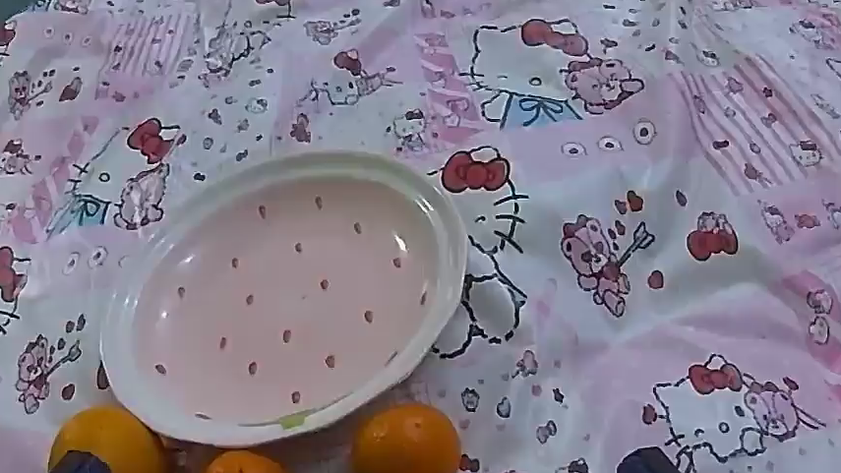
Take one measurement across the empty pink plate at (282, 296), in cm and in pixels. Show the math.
Real span ≈ 19.6 cm
Opposite edges: (107, 370), (465, 226)
Span in the image = √((465 - 107)² + (370 - 226)²) = 386 px
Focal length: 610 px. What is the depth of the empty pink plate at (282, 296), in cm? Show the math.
Distance = focal length · real span / span in the image = 610 · 19.6 / 386 = 31.0 cm
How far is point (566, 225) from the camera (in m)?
0.295
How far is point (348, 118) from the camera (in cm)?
41.1
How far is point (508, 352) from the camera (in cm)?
26.2
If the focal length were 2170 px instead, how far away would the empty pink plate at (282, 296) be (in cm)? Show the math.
Distance = focal length · real span / span in the image = 2170 · 19.6 / 386 = 110.2 cm
